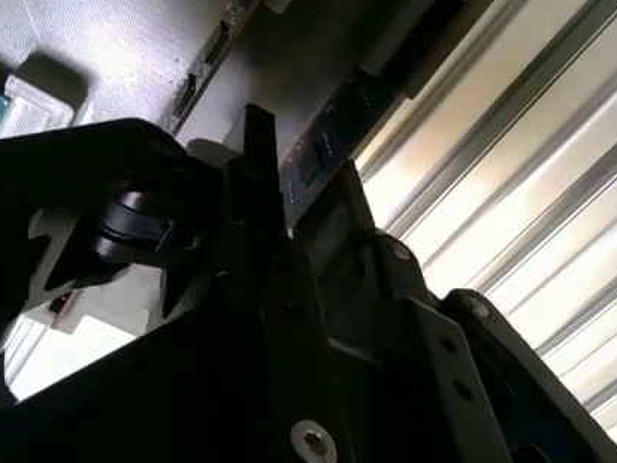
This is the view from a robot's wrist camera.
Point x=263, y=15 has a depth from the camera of 5.5 inches.
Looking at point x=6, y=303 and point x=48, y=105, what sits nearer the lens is point x=6, y=303.
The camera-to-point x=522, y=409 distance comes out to 3.9 inches.
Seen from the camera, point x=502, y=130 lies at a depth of 6.7 inches.
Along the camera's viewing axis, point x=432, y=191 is 7.1 inches out.
